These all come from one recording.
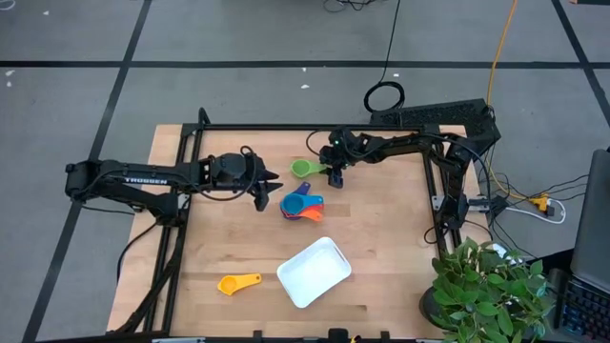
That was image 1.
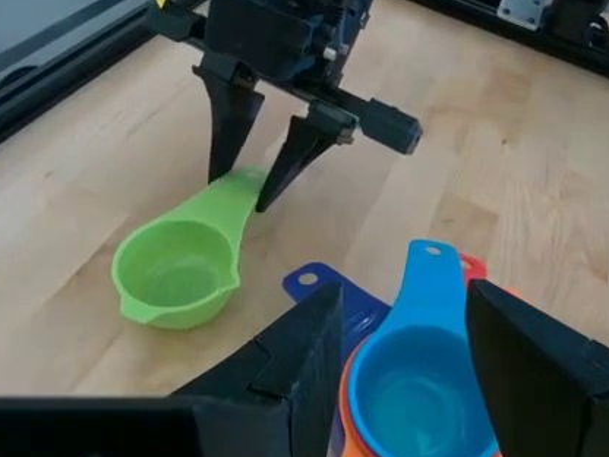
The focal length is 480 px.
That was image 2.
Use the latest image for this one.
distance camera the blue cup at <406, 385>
0.230 meters
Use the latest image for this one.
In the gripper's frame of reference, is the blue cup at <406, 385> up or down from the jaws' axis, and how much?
Down: 0.095 meters
